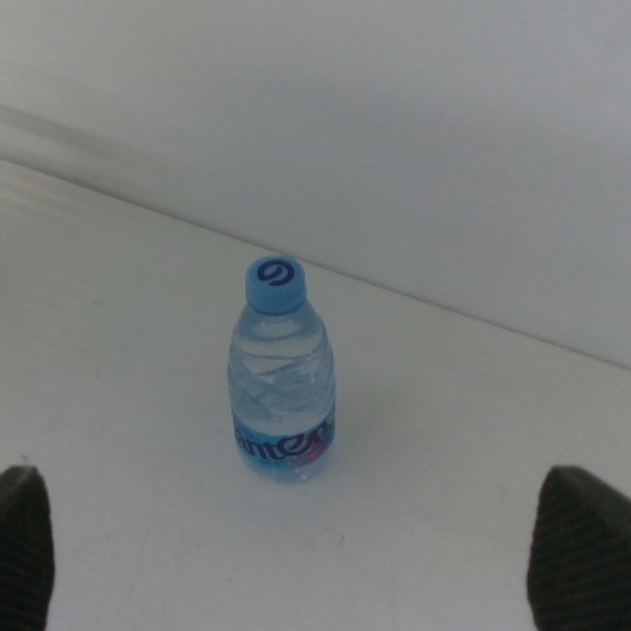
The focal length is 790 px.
<question>how far forward must the claw go to be level with the bottle
A rough figure will do.</question>
<answer>29 centimetres</answer>
